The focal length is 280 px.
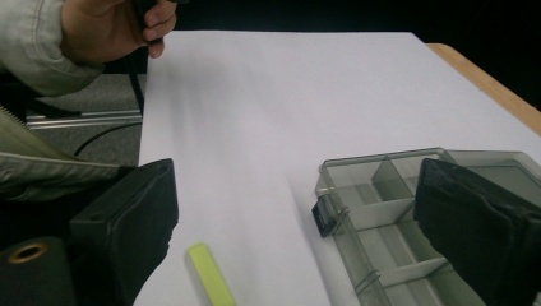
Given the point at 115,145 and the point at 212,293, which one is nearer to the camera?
the point at 212,293

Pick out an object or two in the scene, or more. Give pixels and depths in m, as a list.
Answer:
- stick [211, 273]: 0.202 m

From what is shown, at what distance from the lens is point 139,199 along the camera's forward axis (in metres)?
0.067

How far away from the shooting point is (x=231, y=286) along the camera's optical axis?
0.658ft

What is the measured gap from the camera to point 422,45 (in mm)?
529

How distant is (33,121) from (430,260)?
1511mm

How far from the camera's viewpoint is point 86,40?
29.8 centimetres

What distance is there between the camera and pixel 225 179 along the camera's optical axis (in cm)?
26.4

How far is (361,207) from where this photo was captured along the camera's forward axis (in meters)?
0.210

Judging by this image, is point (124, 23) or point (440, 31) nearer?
point (124, 23)

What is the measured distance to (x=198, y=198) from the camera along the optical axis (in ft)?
0.809

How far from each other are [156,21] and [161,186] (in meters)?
0.277

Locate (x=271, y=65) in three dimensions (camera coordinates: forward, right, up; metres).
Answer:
(0.412, 0.002, 0.129)

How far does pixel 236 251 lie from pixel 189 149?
11.8 cm

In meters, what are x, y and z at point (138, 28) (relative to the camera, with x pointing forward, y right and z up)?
(0.312, -0.149, 0.141)

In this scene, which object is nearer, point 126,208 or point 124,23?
point 126,208

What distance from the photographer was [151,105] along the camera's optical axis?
322 millimetres

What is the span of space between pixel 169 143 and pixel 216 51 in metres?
0.198
